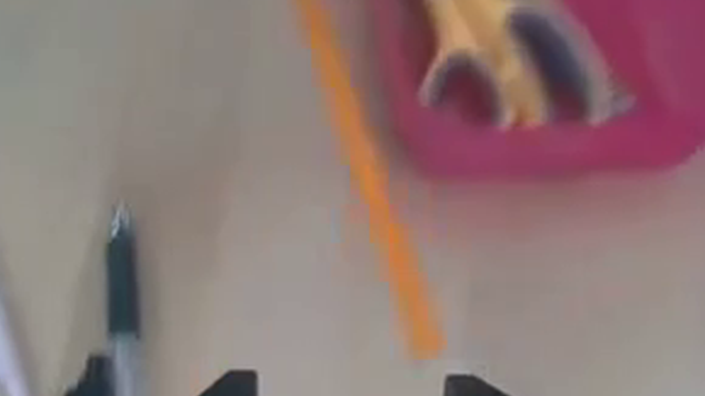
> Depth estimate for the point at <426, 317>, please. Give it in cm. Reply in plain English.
In this image, the depth of the point at <426, 317> is roughly 28.6 cm.
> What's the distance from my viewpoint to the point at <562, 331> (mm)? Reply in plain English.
The distance between the lens and the point at <562, 331> is 292 mm.
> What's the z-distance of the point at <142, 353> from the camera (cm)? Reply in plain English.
In camera coordinates, the point at <142, 353> has a depth of 26.0 cm.
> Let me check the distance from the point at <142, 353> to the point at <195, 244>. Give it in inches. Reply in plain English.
The straight-line distance between the point at <142, 353> and the point at <195, 244> is 1.8 in.
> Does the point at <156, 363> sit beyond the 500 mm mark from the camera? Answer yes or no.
No.
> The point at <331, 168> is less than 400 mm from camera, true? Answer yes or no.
Yes.
